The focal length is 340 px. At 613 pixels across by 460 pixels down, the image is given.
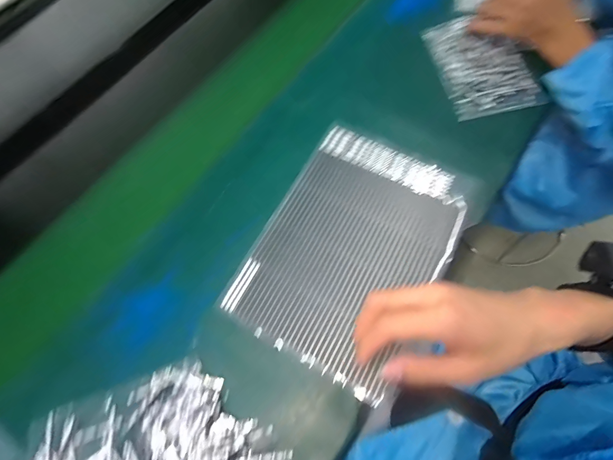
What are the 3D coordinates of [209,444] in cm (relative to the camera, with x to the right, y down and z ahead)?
(-9.8, 21.9, 37.0)

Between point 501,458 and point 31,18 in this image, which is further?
point 31,18

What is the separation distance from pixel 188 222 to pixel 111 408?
25.0 centimetres

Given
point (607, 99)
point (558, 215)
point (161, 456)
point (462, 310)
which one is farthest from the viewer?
point (558, 215)

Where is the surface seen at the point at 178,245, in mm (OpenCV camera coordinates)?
(-187, 21, 519)

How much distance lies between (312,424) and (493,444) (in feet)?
0.717

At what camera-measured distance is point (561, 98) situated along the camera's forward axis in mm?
460

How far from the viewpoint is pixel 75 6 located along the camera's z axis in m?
0.959

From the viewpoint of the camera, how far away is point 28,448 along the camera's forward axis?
0.395 meters

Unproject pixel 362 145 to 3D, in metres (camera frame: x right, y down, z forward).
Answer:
(0.083, -0.123, 0.479)

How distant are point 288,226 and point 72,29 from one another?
39.08 inches

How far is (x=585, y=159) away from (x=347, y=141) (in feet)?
1.291

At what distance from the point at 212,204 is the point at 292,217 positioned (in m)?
0.161

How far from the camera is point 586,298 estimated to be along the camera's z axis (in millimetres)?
287

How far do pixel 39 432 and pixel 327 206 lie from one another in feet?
1.330

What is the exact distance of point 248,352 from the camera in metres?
0.402

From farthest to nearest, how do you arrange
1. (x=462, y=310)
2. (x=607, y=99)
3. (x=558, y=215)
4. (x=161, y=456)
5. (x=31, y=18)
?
(x=31, y=18) → (x=558, y=215) → (x=607, y=99) → (x=161, y=456) → (x=462, y=310)

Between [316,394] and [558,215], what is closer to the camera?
[316,394]

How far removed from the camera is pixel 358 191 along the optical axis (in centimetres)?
46.2

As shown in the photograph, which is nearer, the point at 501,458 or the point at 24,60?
the point at 501,458

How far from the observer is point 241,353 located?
0.402 m

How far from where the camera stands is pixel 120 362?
428 millimetres

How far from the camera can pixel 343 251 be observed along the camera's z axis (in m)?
0.440
